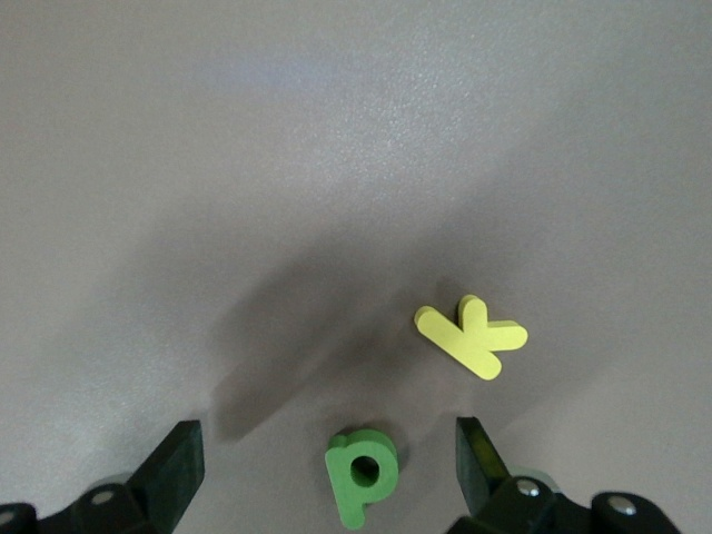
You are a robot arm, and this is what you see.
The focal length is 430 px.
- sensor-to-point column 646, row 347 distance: 15.0 cm
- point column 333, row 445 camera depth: 15.0 cm
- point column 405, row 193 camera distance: 14.3 cm
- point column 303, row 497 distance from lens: 15.8 cm
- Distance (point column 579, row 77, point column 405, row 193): 6.7 cm
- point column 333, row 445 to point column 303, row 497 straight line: 2.7 cm
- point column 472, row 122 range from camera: 13.9 cm
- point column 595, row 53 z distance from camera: 13.7 cm
